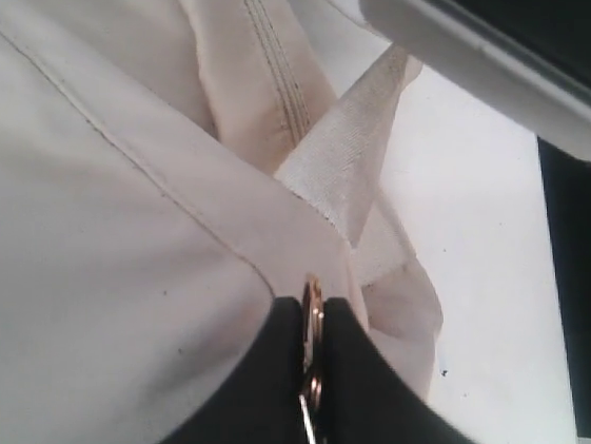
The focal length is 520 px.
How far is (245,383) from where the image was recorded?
8.2 cm

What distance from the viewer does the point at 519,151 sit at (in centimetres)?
31.3

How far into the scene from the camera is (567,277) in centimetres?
31.4

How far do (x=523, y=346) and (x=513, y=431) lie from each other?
0.045m

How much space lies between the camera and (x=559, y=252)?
1.034ft

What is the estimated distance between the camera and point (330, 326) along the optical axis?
101mm

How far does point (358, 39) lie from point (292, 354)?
0.817ft

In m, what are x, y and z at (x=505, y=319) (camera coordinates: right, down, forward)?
(0.118, 0.054, 0.296)

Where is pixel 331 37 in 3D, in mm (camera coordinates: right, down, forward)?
(21, -107, 297)

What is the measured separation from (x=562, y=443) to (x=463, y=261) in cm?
11.2

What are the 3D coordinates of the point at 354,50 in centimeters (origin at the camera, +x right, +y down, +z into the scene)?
(3.4, -10.0, 29.9)

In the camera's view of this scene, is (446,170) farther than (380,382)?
Yes

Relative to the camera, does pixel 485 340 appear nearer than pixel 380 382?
No

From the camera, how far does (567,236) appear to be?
319mm

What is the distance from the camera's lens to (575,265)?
31.9 cm

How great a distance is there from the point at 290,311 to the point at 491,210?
229mm

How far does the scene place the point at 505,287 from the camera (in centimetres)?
29.9

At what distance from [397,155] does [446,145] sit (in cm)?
3.2

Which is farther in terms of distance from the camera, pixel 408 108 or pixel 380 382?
pixel 408 108

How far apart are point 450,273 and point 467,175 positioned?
2.32 inches

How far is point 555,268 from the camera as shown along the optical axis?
0.312 meters
